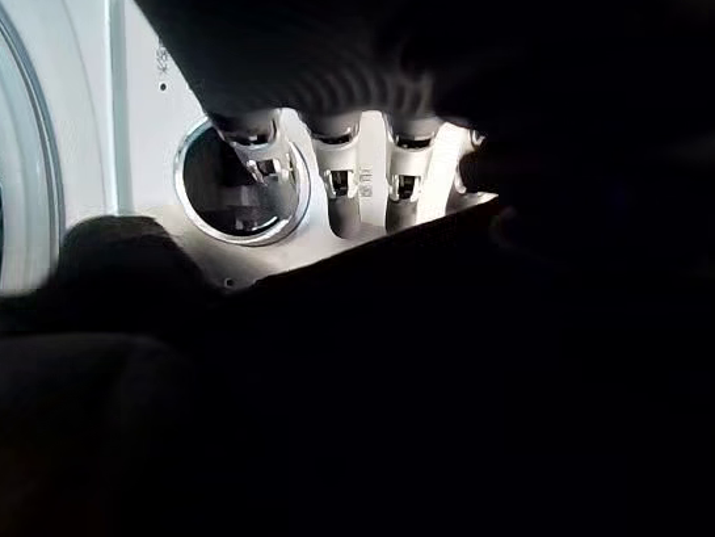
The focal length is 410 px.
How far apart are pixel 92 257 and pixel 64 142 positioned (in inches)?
5.12

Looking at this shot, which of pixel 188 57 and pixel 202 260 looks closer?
pixel 188 57

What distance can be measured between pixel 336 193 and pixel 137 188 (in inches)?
4.27

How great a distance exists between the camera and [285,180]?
0.505 ft

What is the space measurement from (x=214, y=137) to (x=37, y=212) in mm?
103

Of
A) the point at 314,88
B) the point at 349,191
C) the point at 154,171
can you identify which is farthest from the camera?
the point at 154,171

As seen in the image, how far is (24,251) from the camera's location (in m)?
0.217

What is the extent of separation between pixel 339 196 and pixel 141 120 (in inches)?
4.30

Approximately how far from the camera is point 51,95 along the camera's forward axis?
20.3cm

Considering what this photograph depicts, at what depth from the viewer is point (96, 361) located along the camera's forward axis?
0.062m

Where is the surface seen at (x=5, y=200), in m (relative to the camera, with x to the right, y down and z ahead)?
(-0.173, -0.033, 0.214)

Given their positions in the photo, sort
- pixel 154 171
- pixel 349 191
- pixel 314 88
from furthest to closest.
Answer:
pixel 154 171 → pixel 349 191 → pixel 314 88

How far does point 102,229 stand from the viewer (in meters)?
0.124

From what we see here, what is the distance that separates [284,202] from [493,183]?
0.126 meters

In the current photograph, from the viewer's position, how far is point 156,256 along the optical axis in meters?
0.110

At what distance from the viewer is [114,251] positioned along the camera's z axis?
0.367ft

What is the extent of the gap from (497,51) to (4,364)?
0.075 meters

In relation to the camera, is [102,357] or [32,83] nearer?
[102,357]

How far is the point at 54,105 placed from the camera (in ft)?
0.668

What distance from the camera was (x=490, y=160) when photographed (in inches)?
2.47

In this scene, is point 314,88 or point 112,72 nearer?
point 314,88

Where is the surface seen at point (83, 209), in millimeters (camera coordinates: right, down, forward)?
(-132, -28, 209)

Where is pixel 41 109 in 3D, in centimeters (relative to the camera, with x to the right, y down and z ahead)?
(-14.7, -7.4, 20.5)
